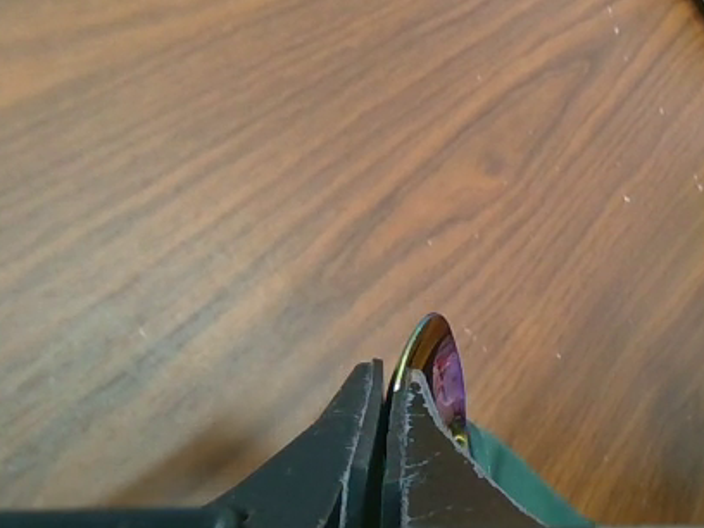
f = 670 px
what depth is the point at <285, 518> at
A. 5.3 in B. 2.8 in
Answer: B. 2.8 in
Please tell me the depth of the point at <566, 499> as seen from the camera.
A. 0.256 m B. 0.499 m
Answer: A. 0.256 m
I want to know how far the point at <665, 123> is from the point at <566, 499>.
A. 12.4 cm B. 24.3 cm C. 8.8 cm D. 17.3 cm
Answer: B. 24.3 cm
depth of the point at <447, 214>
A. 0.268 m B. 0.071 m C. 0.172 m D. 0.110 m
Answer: A. 0.268 m
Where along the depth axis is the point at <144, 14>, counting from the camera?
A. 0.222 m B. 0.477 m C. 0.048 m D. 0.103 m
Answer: A. 0.222 m
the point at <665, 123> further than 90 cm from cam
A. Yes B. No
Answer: B. No
